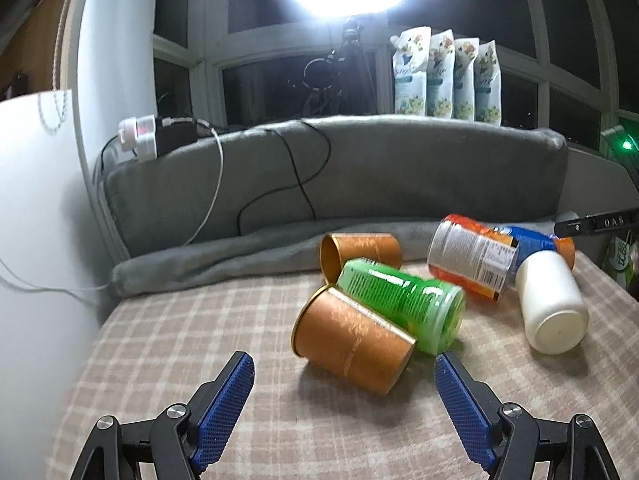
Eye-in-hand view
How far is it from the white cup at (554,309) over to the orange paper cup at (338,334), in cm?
18.4 cm
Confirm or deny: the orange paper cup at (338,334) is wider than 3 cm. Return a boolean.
True
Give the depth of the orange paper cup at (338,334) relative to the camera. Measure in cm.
19.3 cm
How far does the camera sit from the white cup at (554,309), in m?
0.185 m
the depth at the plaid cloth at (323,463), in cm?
15.7 cm
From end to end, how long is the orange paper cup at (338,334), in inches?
3.3 in
